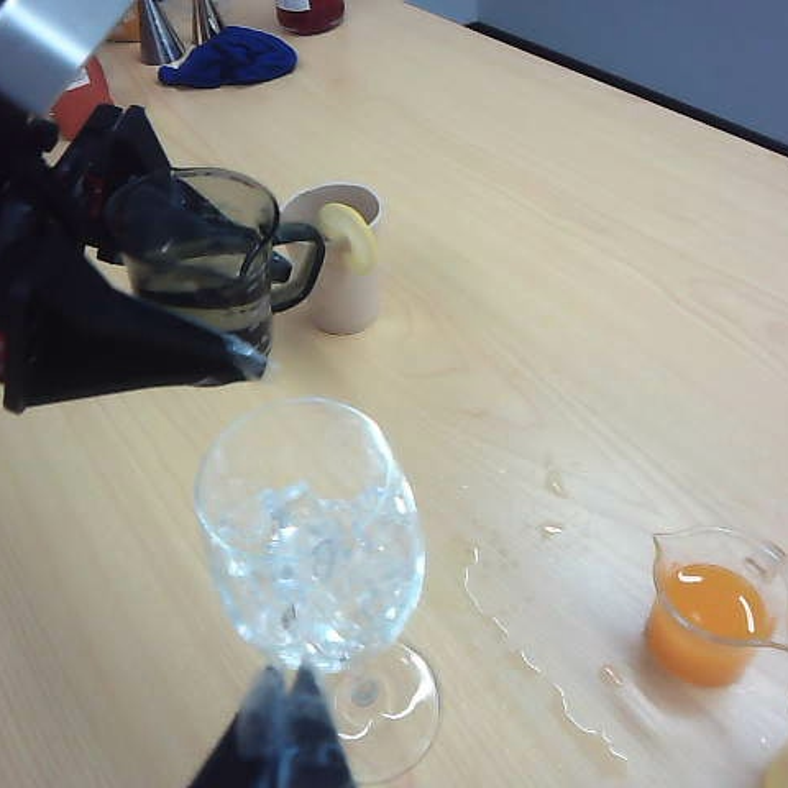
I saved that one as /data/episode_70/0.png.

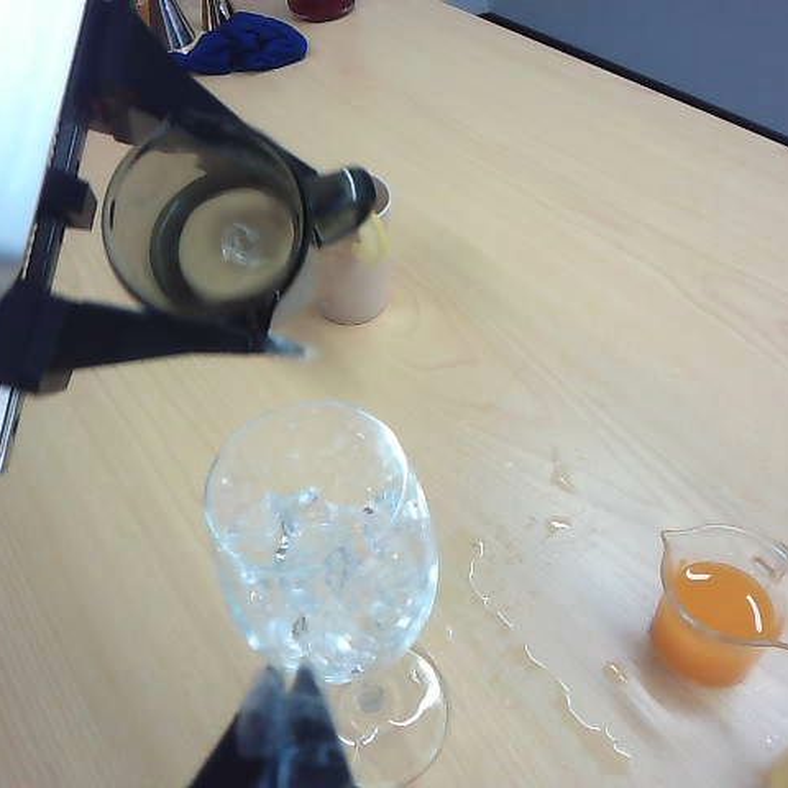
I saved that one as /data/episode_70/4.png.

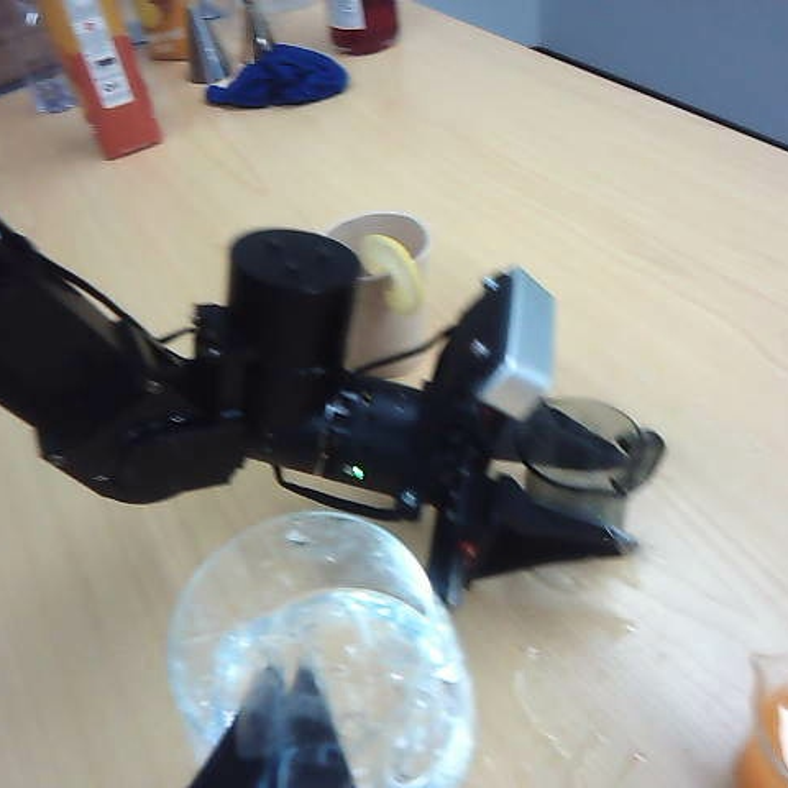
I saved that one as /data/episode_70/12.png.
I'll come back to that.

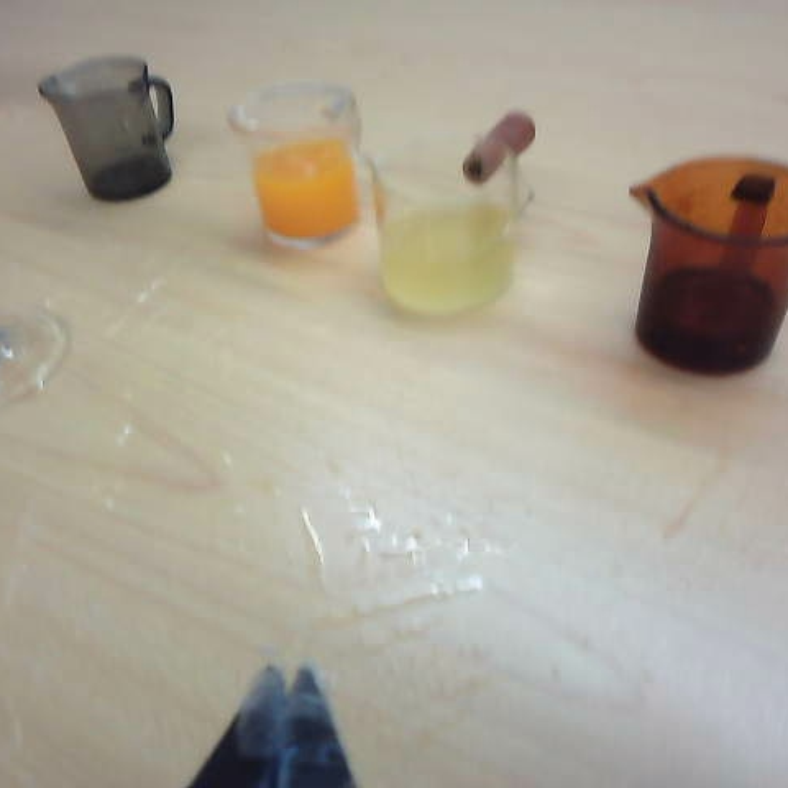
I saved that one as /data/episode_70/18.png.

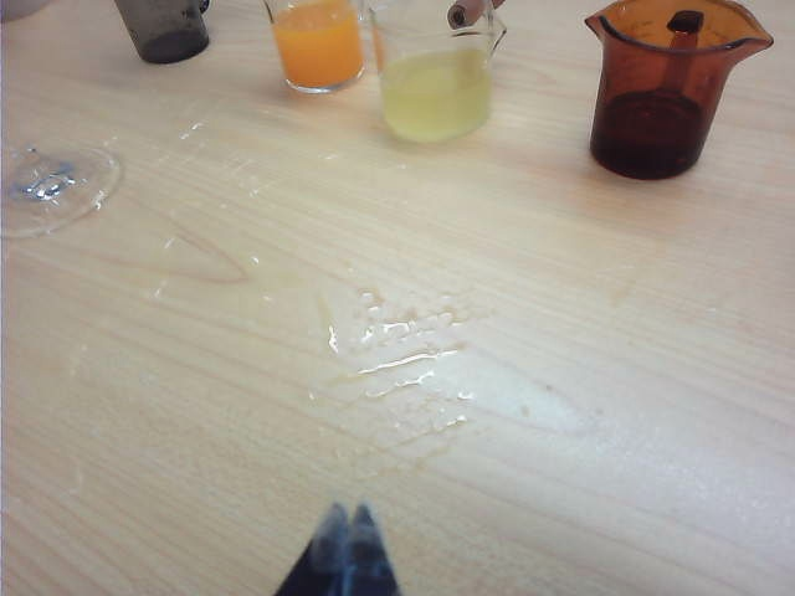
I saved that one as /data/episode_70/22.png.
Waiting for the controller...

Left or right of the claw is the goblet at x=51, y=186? From what I can see, left.
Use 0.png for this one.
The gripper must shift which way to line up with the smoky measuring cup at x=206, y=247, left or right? left
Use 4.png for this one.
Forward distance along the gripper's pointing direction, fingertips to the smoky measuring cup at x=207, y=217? Something like 15.6 cm.
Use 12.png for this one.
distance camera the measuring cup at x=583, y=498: That's 35.4 cm.
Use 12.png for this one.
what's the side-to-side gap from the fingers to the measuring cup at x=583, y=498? Just about 11.0 cm to the right.
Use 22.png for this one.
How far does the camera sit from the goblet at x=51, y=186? Roughly 30.0 cm from the viewpoint.
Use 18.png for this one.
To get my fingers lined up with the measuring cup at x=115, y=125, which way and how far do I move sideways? For the measuring cup at x=115, y=125: 12.9 cm to the left.
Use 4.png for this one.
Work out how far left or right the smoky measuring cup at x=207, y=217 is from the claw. For the smoky measuring cup at x=207, y=217: 4.0 cm to the left.
